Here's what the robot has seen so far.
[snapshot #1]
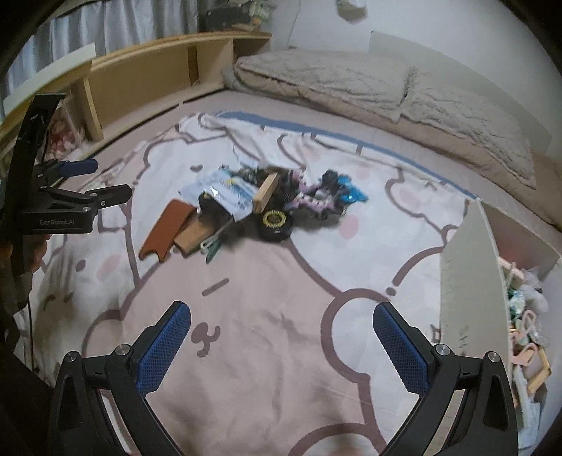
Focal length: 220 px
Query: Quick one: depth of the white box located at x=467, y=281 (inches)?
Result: 6.8
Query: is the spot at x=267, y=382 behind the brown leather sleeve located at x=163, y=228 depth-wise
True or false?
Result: false
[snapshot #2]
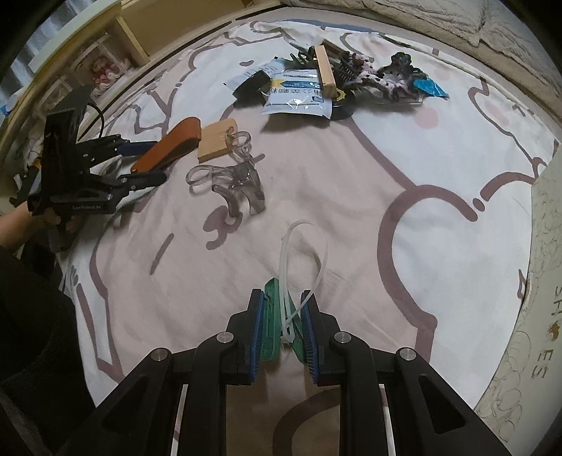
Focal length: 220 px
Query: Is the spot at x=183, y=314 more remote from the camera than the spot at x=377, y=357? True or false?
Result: true
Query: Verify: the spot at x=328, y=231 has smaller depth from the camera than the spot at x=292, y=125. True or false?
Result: true
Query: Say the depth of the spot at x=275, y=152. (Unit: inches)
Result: 7.0
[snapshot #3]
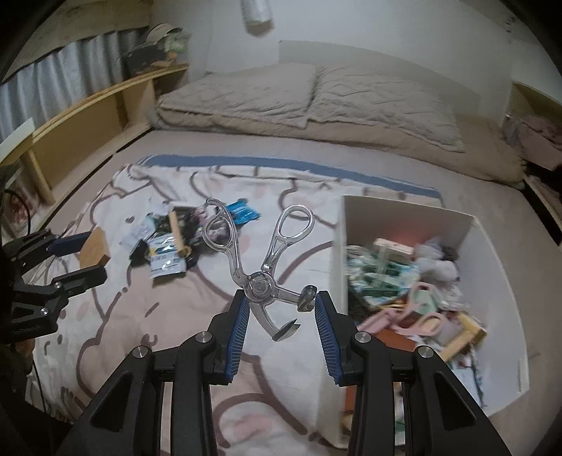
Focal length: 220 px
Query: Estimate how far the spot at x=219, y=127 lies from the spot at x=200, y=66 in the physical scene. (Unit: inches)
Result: 24.9
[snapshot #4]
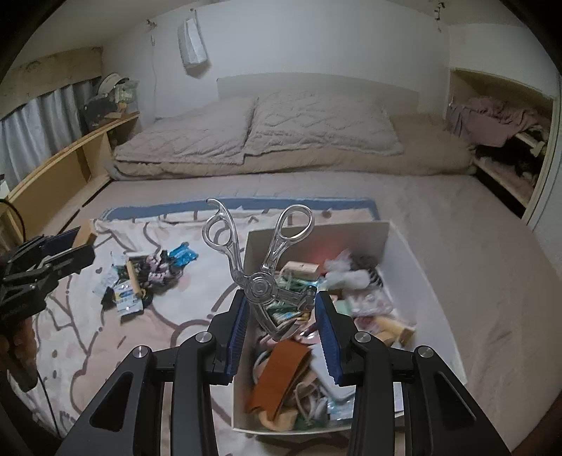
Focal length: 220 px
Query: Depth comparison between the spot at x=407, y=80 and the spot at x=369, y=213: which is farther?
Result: spot at x=407, y=80
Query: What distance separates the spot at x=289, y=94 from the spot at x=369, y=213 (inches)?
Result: 30.3
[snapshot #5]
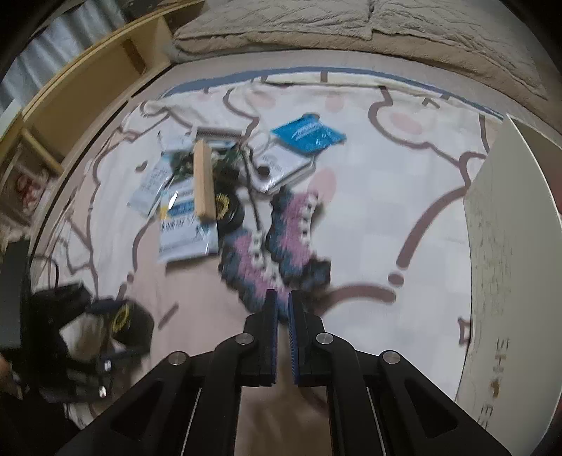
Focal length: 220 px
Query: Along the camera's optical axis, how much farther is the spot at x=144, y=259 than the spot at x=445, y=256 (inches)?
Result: 2.5
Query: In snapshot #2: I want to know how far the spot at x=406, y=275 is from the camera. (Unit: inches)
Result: 4.7
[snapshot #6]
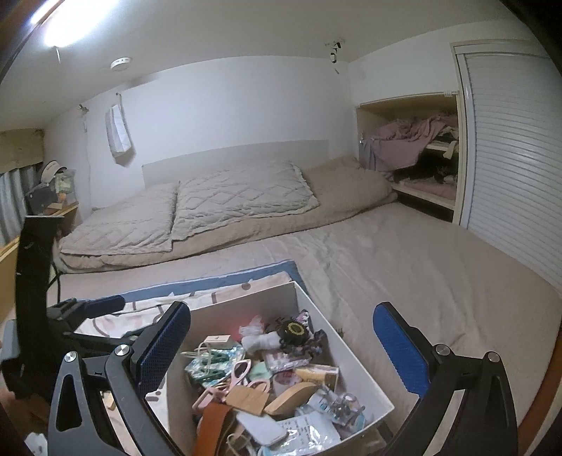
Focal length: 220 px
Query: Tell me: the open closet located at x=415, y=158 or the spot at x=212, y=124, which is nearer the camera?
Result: open closet located at x=415, y=158
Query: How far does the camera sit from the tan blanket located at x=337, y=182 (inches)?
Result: 44.8
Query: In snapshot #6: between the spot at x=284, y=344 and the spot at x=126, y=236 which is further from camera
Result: spot at x=126, y=236
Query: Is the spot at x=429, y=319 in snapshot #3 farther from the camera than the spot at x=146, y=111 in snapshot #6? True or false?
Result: false
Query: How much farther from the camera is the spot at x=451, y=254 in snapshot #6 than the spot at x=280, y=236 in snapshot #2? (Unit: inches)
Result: 17.9
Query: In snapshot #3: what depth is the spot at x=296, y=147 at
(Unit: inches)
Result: 27.3
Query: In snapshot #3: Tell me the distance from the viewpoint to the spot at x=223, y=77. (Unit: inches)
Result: 31.6
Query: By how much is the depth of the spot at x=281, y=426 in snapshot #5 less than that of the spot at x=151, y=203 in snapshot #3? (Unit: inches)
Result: 13.8
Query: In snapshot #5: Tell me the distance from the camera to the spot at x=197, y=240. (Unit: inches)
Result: 7.3
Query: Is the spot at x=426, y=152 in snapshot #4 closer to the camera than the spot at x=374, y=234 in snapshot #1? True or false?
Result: false
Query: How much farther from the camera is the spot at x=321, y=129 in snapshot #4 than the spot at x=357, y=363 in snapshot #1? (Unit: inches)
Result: 24.7
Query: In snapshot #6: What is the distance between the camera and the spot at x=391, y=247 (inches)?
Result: 28.5
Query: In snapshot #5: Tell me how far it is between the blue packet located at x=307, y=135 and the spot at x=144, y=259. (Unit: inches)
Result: 9.2
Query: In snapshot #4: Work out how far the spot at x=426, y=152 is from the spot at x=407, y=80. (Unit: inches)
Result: 20.4
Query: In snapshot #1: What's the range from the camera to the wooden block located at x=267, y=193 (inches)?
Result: 10.8
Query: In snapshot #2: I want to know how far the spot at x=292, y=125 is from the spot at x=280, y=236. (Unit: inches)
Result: 4.6
